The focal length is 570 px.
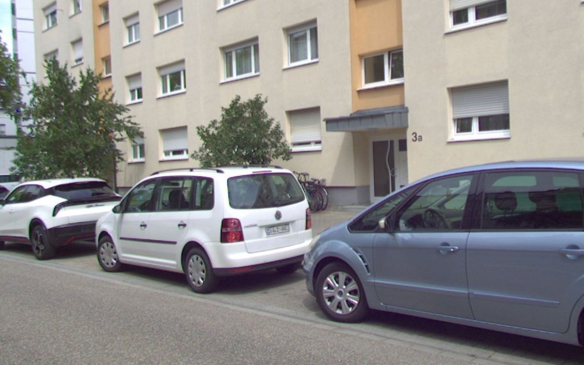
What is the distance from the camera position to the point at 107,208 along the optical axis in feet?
31.6

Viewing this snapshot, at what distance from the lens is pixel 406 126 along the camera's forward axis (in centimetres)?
1610

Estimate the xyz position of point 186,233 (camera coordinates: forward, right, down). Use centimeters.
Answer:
(773, -140, 67)

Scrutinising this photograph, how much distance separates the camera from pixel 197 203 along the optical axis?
766cm

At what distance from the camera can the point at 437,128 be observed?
14.8 meters

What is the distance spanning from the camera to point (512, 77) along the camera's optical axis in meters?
13.1

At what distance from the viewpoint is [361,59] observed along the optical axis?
17283mm

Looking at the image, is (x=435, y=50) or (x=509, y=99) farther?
(x=435, y=50)

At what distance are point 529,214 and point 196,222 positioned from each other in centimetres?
448

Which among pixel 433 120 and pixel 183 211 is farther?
pixel 433 120

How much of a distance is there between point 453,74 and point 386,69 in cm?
268

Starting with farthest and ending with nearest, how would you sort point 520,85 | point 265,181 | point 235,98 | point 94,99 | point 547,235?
point 94,99, point 235,98, point 520,85, point 265,181, point 547,235

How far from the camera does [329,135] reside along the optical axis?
1778cm

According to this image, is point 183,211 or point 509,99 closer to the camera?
point 183,211

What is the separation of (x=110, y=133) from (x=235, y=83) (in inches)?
283

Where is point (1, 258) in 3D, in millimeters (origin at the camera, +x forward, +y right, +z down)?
(10768, -5278, 1340)

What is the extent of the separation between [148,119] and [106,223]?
17.7 metres

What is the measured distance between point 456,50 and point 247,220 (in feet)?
30.2

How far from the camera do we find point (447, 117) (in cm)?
1455

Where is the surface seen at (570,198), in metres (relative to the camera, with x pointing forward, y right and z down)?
(4.24, 2.15, 0.12)

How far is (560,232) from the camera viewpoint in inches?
165

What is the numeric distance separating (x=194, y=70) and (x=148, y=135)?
468 centimetres

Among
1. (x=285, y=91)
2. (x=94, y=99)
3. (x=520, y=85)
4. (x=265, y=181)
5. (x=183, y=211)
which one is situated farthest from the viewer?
(x=94, y=99)
